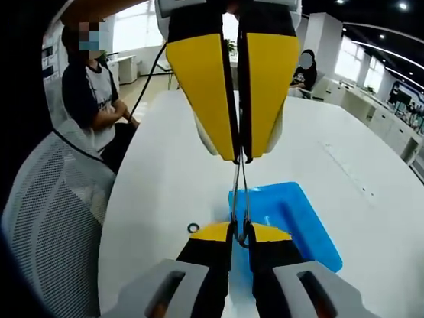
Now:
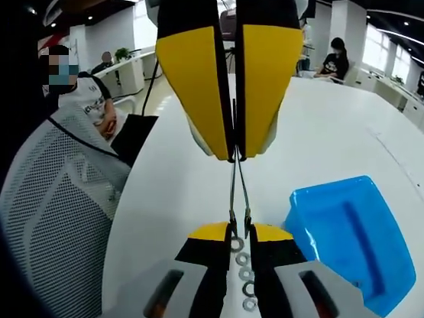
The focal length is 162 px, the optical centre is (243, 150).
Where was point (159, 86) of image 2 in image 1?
[133, 92]
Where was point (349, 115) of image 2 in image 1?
[302, 129]
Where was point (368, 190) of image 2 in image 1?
[296, 193]
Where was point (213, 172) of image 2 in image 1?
[179, 179]
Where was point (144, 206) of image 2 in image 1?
[128, 204]
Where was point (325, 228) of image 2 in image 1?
[262, 221]
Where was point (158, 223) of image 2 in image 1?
[140, 216]
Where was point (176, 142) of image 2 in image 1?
[151, 155]
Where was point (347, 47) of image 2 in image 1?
[316, 58]
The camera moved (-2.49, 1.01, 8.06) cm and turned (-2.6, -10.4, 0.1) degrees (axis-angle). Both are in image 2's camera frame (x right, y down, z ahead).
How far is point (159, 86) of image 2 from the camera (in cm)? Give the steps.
Match in image 1: (133, 92)
Lens distortion: too large to triangulate
Depth by eye ≈ 282.8 cm
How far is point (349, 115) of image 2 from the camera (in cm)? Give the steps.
Match in image 1: (302, 129)
Lens distortion: too large to triangulate
Depth by eye ≈ 42.6 cm
